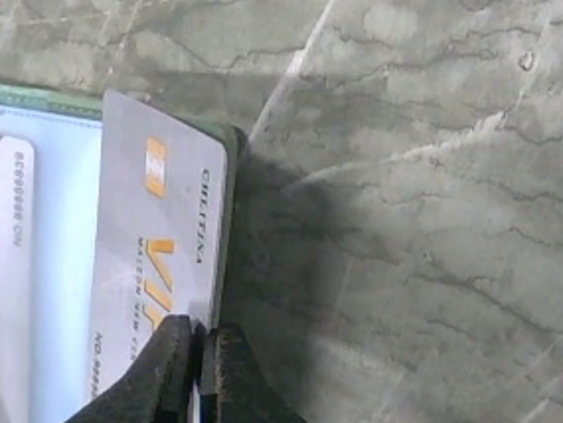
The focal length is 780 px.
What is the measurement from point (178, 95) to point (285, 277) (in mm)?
46

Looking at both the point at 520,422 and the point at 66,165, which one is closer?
the point at 520,422

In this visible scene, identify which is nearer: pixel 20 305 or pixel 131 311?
pixel 131 311

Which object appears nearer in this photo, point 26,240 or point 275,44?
point 275,44

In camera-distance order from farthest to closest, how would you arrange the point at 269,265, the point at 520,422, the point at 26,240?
the point at 26,240
the point at 269,265
the point at 520,422

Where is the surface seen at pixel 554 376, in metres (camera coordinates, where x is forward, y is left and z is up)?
(0.136, -0.047, -0.029)

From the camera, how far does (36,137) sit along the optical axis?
188 mm

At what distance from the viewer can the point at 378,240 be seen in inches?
5.92

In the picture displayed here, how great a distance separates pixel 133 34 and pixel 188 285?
0.06m

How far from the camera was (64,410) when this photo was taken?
0.20m

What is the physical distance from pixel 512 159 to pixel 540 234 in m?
0.01

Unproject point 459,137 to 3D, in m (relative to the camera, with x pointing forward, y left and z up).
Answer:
(0.139, -0.031, 0.013)

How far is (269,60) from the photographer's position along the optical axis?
0.16m

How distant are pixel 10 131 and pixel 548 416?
0.14 meters

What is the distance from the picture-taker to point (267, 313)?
16.7cm

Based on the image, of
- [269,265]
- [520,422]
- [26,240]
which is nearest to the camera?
[520,422]

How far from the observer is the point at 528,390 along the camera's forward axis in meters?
0.14

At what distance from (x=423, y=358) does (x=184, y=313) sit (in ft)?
0.16

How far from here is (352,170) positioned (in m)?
0.15

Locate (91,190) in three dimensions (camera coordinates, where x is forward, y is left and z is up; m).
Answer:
(0.182, 0.045, 0.005)

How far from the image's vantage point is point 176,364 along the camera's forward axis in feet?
0.39

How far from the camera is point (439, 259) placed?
5.67 inches

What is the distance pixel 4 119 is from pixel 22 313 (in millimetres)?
51
